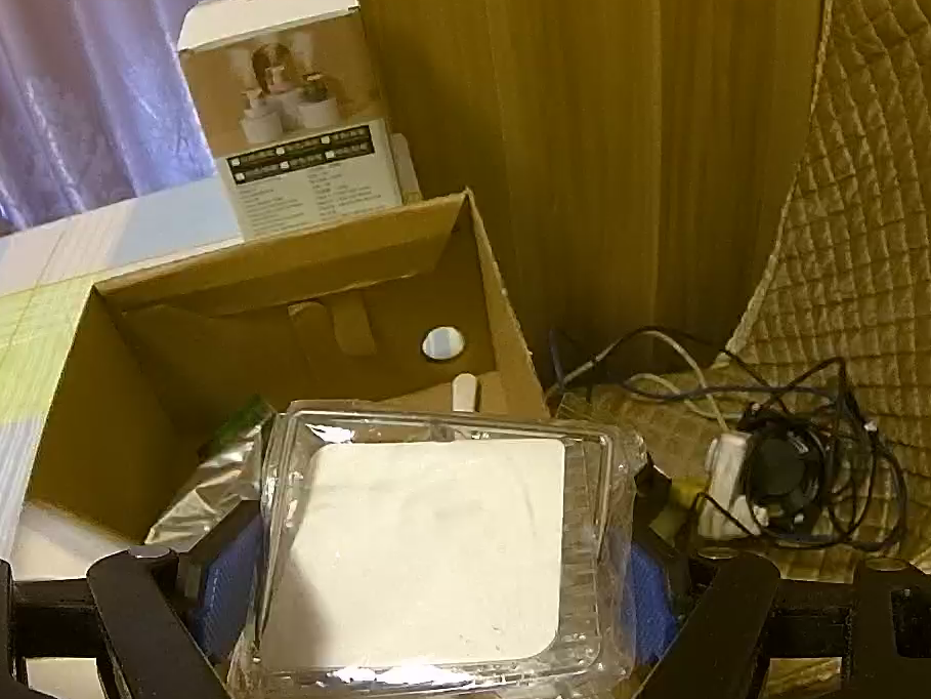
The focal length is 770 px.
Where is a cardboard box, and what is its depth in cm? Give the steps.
Position in the image: (294, 158)
Edge pixels: (201, 126), (378, 83)
Apparent size = √((378 - 201)² + (126 - 83)²) = 182 px
Physical size ≈ 13.2 cm
Distance = focal length × physical size / apparent size = 770 × 13.2 / 182 = 55.8 cm
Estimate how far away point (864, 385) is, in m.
0.660
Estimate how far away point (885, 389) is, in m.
0.624
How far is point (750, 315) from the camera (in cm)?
85.6
